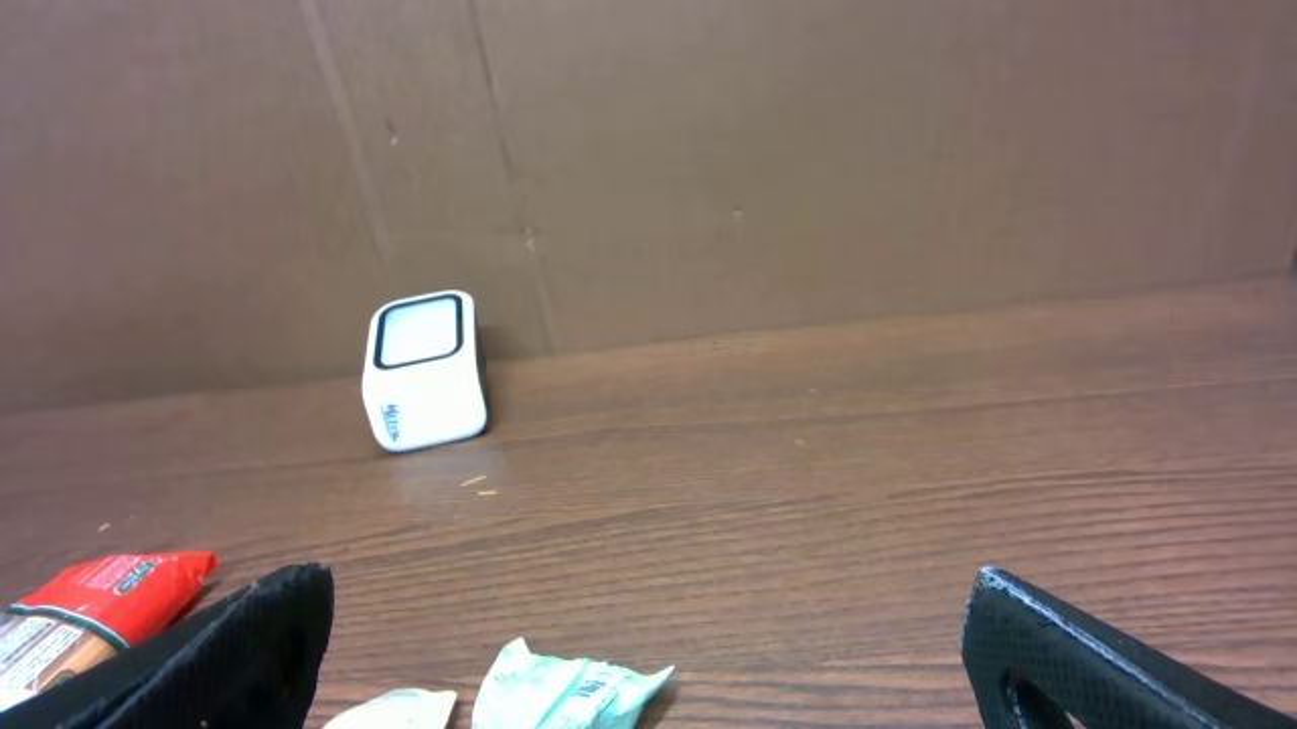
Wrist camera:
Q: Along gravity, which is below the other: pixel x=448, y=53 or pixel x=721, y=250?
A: Pixel x=721, y=250
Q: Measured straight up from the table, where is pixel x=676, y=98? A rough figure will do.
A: 22 cm
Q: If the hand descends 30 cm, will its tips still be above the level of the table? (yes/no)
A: No
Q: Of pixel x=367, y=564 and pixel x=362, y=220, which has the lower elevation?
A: Pixel x=367, y=564
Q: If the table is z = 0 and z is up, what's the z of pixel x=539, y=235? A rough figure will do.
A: 12 cm
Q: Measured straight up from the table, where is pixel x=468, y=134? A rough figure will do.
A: 22 cm
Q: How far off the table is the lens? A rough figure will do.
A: 26 cm
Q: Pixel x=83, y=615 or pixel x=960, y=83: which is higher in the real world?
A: Pixel x=960, y=83
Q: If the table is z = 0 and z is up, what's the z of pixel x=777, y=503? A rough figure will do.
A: 0 cm
